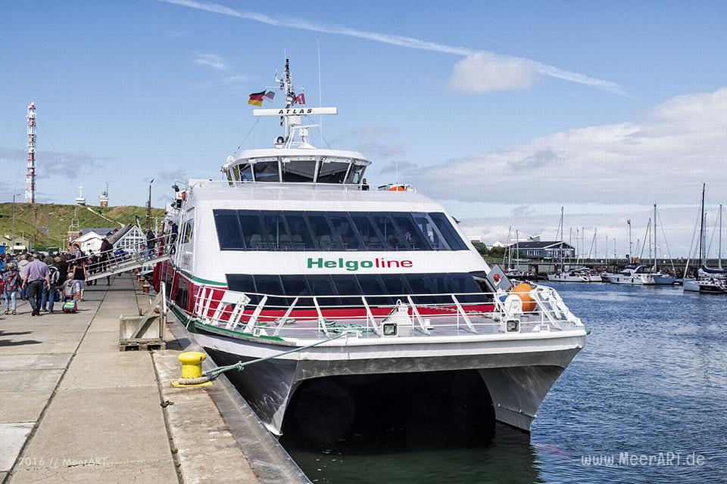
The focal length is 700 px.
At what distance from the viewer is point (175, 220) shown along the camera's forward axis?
22828mm

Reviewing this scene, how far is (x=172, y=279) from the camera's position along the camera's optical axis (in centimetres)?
1950

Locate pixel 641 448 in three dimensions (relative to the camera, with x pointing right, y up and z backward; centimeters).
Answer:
(563, -419, -1427)

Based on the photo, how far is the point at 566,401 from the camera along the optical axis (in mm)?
18359

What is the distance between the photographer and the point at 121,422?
26.5 feet

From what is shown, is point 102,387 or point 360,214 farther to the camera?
point 360,214

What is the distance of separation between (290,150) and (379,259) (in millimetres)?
5263

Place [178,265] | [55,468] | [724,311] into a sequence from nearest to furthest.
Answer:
[55,468] < [178,265] < [724,311]

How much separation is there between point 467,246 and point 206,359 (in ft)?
18.7

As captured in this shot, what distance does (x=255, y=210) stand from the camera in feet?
46.9

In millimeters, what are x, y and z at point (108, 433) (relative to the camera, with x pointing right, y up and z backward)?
(-2755, -2076, -7621)

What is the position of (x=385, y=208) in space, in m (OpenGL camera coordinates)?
(0.47, 0.71, -14.80)

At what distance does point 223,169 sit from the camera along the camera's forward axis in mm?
20531

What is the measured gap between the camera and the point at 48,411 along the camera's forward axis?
859 cm

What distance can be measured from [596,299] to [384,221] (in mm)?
61991

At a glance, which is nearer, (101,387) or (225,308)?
(101,387)

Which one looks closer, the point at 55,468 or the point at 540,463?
the point at 55,468

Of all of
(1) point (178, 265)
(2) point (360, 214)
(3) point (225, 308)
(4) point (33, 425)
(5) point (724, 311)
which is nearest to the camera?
(4) point (33, 425)

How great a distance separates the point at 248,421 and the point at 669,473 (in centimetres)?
854

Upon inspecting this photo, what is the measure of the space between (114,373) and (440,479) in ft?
17.6

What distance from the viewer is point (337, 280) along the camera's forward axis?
13.0 meters

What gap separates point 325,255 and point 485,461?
15.3 ft

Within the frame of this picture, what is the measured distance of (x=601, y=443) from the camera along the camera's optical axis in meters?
14.6
